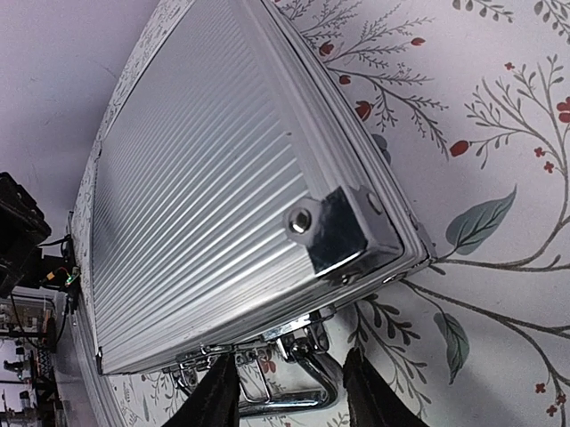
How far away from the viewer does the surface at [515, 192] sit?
It's roughly 0.088 metres from the lens.
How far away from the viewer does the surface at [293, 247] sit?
It's roughly 0.071 metres from the lens.
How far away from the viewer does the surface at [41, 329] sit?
It's roughly 0.771 metres from the lens.
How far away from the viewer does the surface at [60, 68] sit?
It's roughly 0.509 metres from the lens.
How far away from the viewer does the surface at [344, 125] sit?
It's roughly 0.097 metres from the lens.
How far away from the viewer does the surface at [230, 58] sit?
It's roughly 0.110 metres from the lens.
